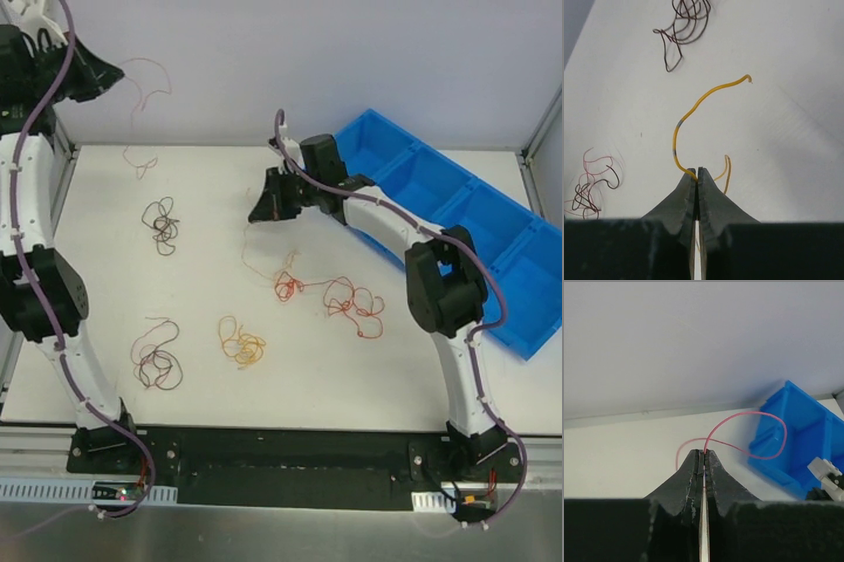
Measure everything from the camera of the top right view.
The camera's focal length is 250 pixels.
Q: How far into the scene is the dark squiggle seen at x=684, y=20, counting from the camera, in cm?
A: The depth is 31.2 cm.
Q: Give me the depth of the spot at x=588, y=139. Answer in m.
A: 0.450 m, roughly.
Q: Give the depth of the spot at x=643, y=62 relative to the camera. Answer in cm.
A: Roughly 35.8 cm from the viewpoint.
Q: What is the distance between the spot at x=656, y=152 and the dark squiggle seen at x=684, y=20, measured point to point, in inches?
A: Straight line: 6.7 in.
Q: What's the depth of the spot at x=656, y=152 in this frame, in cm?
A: 33.6 cm.
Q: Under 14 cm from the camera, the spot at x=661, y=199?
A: No
